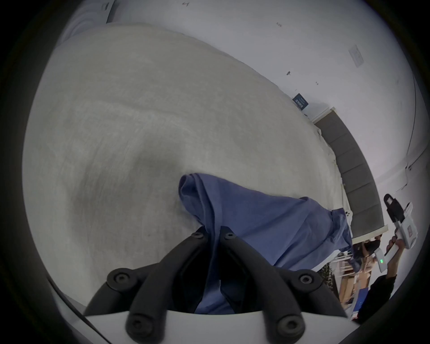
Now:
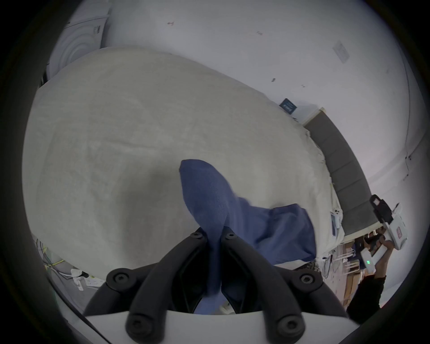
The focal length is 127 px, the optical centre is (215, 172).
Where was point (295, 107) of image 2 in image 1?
[306, 104]
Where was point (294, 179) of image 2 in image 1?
[317, 176]
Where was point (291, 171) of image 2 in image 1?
[314, 167]
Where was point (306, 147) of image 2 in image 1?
[320, 145]
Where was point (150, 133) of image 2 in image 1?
[165, 95]
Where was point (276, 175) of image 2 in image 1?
[306, 170]
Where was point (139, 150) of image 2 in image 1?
[145, 114]
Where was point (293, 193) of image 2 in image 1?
[318, 191]
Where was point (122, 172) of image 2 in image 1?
[113, 147]
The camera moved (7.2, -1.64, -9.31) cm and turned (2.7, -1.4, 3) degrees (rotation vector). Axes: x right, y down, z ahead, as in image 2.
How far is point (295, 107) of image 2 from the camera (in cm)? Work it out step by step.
In image 1: (306, 104)
Lens distortion: too large to triangulate
Depth ≈ 103.9 cm
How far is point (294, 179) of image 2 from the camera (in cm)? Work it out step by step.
In image 1: (317, 176)
Lens distortion: too large to triangulate
Depth ≈ 46.9 cm
